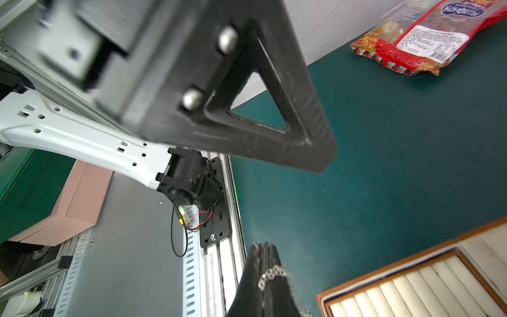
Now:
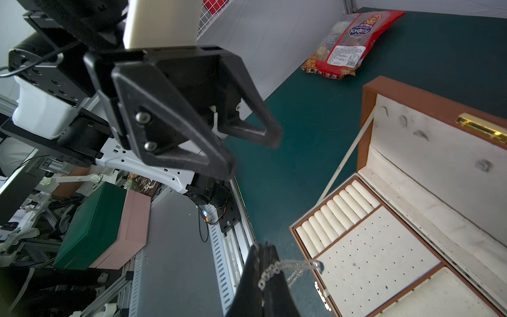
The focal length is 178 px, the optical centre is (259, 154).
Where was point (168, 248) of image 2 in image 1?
[124, 241]
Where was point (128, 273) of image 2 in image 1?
[64, 258]
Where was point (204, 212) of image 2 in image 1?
[181, 210]
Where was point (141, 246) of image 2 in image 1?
[89, 225]
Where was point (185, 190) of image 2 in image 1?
[156, 183]
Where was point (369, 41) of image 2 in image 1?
[476, 30]
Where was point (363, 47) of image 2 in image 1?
[464, 37]
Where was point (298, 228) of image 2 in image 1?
[335, 307]
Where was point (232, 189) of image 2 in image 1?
[227, 187]
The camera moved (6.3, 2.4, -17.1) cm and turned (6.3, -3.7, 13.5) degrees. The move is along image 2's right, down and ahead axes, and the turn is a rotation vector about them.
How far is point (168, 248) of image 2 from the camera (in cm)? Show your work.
Same point in image 1: (124, 241)
Lens distortion: small, but non-square pixels can throw off triangulation
Depth by eye ≈ 61.4 cm
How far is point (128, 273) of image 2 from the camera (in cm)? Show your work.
Same point in image 1: (64, 258)
Lens distortion: small, but non-square pixels can throw off triangulation
Depth by eye ≈ 65.2 cm
